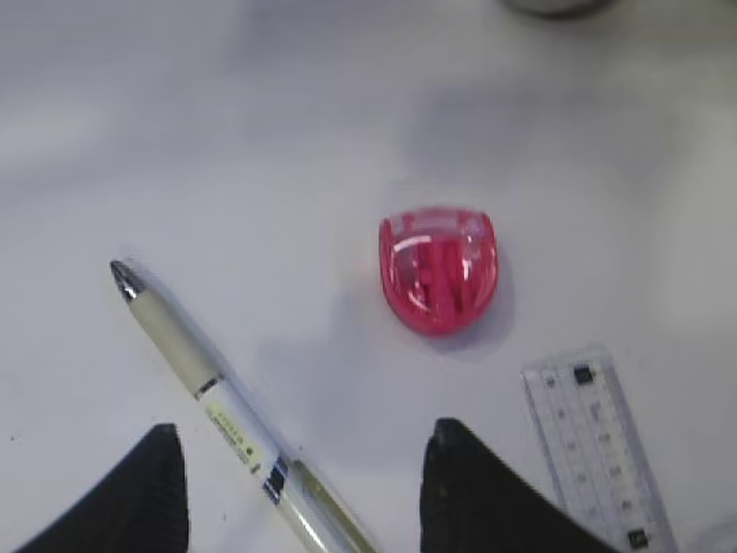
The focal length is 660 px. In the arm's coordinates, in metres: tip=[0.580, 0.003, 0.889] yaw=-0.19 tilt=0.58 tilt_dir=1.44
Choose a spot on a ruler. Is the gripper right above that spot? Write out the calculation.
Ruler: pixel (603, 476)
Where the gripper would land: (305, 422)
Offset right in the picture ≈ 0.094 m
Offset up in the picture ≈ -0.018 m
Picture right, in the arm's axes = (cos(yaw), sin(yaw)) = (cos(-0.19), sin(-0.19)) = (0.982, -0.189)
Picture up, in the arm's axes = (-sin(yaw), cos(yaw)) = (0.189, 0.982)
Move = offset right * picture right + offset up * picture up = 0.094 * (0.982, -0.189) + (-0.018) * (0.189, 0.982) = (0.089, -0.035) m
Target = tip + move = (0.580, 0.003) + (0.089, -0.035) = (0.669, -0.032) m
Distance to move = sqrt(0.089^2 + (-0.035)^2) = 0.096 m
Lined up (within 0.02 m)? 0.096 >= 0.02, so no
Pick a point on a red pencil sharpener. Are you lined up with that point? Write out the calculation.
Red pencil sharpener: pixel (440, 261)
Where the gripper would land: (305, 422)
Offset right in the picture ≈ 0.044 m
Offset up in the picture ≈ 0.051 m
Picture right, in the arm's axes = (cos(yaw), sin(yaw)) = (cos(-0.19), sin(-0.19)) = (0.982, -0.189)
Picture up, in the arm's axes = (-sin(yaw), cos(yaw)) = (0.189, 0.982)
Move = offset right * picture right + offset up * picture up = 0.044 * (0.982, -0.189) + 0.051 * (0.189, 0.982) = (0.053, 0.042) m
Target = tip + move = (0.580, 0.003) + (0.053, 0.042) = (0.633, 0.045) m
Distance to move = sqrt(0.053^2 + 0.042^2) = 0.068 m
Lined up (within 0.02 m)? 0.068 >= 0.02, so no
